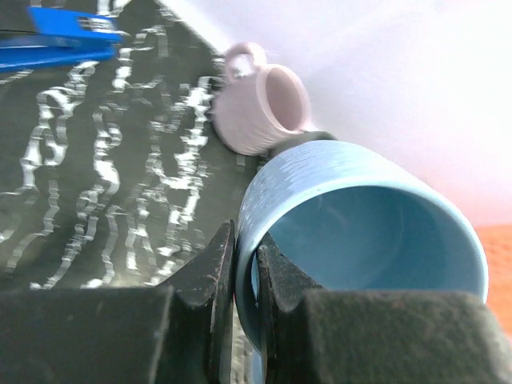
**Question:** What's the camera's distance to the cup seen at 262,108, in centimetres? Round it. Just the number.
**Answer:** 36

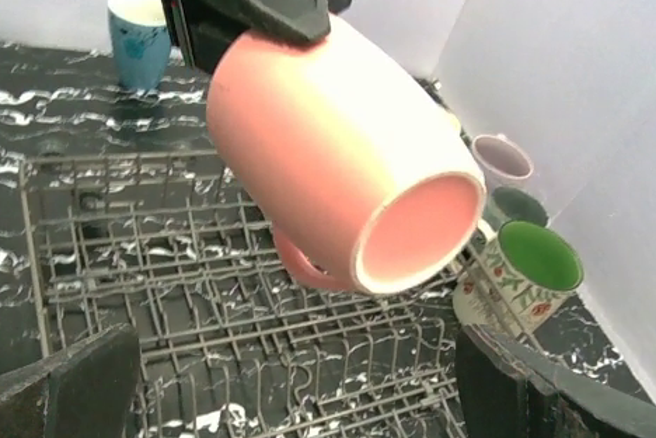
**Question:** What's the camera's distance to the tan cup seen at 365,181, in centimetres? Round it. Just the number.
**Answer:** 17

